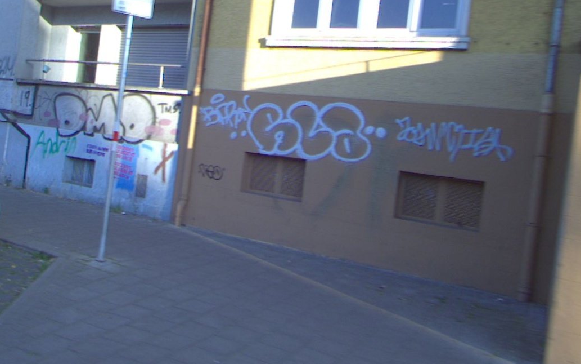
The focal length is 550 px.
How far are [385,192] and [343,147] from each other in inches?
31.7

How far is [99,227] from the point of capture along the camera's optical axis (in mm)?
7610

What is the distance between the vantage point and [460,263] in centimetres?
716

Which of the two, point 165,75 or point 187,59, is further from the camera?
point 165,75

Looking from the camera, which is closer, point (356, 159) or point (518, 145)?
point (518, 145)

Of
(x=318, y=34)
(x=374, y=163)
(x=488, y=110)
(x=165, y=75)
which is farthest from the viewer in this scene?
(x=165, y=75)

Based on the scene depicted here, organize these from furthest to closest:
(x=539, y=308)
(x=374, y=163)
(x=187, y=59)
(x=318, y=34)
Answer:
(x=187, y=59)
(x=318, y=34)
(x=374, y=163)
(x=539, y=308)

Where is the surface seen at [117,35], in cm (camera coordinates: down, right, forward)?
(-289, -354, 1091)

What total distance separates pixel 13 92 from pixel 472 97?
8.45 m

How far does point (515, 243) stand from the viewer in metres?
6.94

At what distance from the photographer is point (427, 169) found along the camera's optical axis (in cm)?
731

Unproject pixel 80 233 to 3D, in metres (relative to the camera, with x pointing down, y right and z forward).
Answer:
(0.66, -2.74, 6.98)

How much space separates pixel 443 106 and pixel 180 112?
4028 millimetres

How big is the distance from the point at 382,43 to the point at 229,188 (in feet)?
9.76

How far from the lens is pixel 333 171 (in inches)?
307

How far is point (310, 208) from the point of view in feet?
26.0

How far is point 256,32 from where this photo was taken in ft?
27.3

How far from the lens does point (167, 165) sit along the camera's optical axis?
8.97m

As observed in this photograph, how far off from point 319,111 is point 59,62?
262 inches

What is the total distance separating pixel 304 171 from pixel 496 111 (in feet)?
8.61

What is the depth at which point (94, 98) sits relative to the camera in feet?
31.8

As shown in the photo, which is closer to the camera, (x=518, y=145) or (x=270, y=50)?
(x=518, y=145)

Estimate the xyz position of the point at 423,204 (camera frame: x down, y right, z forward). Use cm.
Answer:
(28, 169, 757)
